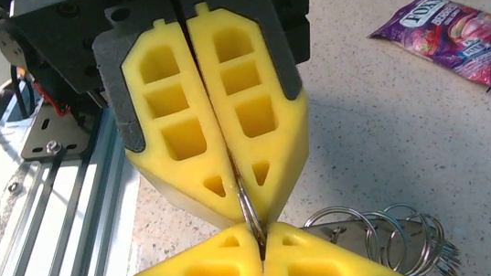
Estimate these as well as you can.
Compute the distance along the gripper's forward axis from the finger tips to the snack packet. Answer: ~13.9 in.
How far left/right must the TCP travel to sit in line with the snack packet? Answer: Right: 9.6 in.
